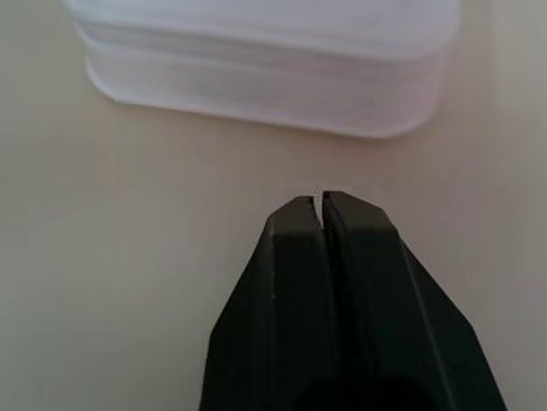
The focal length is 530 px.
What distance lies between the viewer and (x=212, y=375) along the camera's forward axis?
67 mm

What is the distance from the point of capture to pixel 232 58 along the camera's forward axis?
10.4 cm

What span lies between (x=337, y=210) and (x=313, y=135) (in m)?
0.043

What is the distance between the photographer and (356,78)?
4.02 inches

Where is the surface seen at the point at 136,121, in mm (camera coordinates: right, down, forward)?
(-32, -20, 124)

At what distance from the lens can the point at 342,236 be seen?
0.073 m

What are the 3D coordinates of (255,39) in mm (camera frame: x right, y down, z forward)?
(-3, -31, 98)

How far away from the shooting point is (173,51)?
10.6 centimetres

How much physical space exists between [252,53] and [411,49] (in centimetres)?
3.0

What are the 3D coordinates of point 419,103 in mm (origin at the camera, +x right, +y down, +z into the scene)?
(31, -22, 111)

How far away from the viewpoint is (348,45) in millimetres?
96

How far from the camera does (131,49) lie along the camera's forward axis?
108 millimetres

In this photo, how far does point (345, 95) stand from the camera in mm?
107

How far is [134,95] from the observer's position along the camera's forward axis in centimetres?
12.2

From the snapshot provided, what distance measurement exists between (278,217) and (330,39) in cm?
3.6

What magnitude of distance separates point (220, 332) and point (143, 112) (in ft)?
0.234
